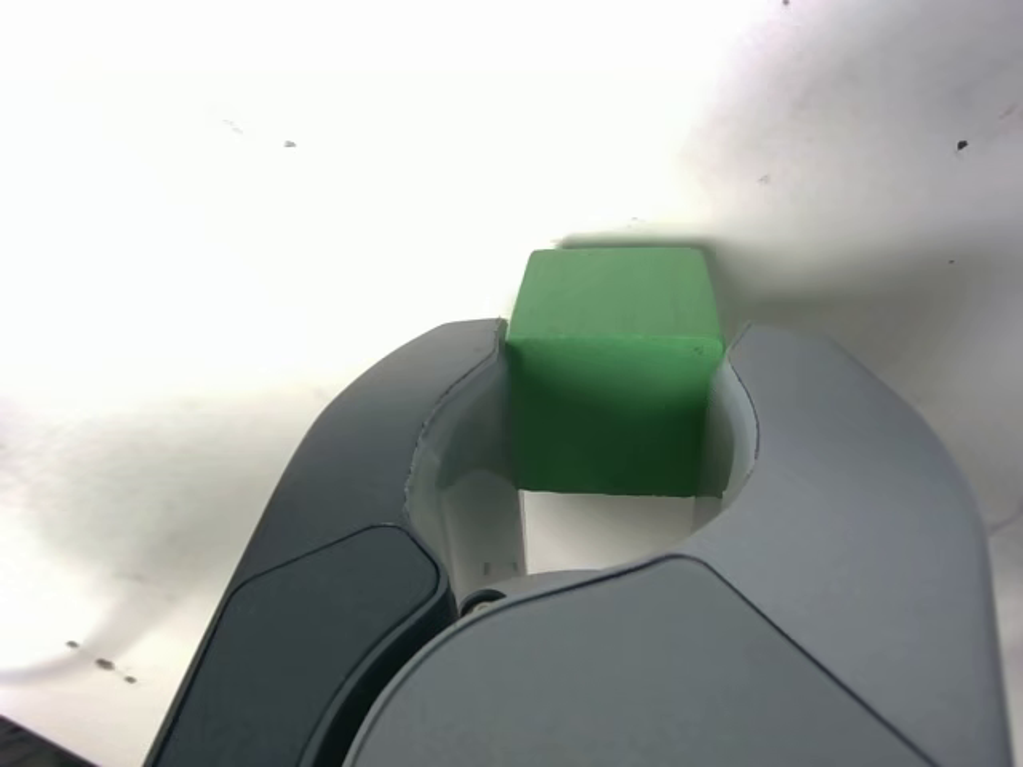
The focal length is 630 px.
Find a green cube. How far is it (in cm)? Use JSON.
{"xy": [616, 347], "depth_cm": 10.5}
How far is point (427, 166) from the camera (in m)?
0.154
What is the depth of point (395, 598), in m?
0.067
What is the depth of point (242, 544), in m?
0.258
